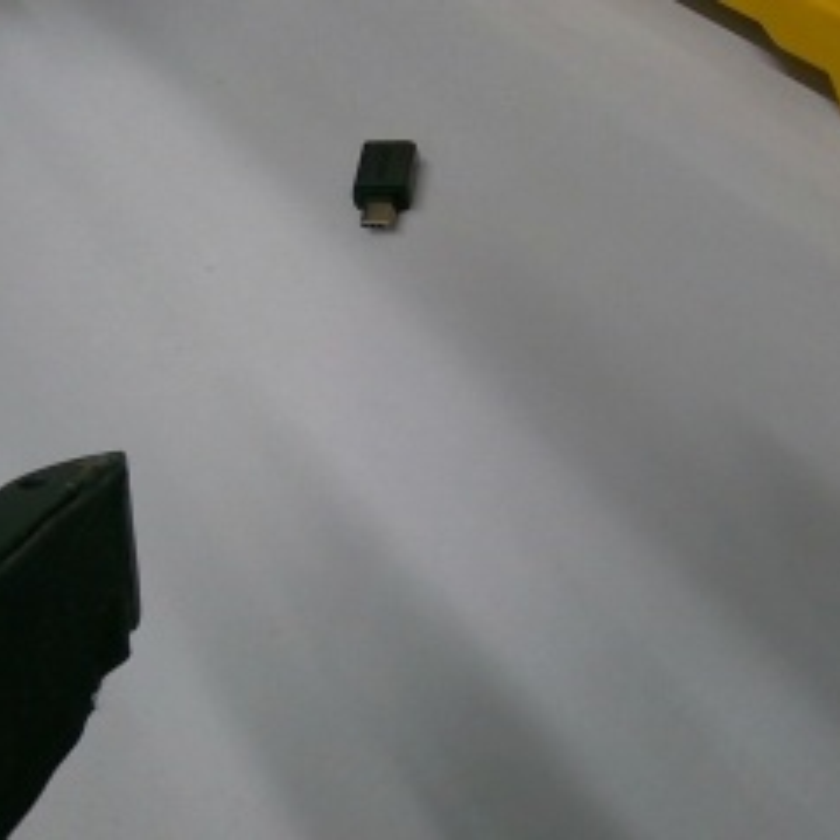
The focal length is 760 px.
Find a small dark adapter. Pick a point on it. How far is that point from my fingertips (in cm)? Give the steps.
Where the fingertips would meet: pixel (489, 464), depth ≈ 11.2 cm
Small dark adapter: pixel (386, 162), depth ≈ 19.5 cm
Ahead = object depth - fingertip depth = 19.5 - 11.2 = 8.3 cm
Right of the fingertips ≈ -2.0 cm
Down from the fingertips ≈ -7.2 cm
Total distance = √(ahead² + right² + down²) = √(8.3² + (-2.0)² + (-7.2)²) = 11.2 cm
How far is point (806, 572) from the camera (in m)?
0.142
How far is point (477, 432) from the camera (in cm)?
16.3
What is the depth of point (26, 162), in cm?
22.2
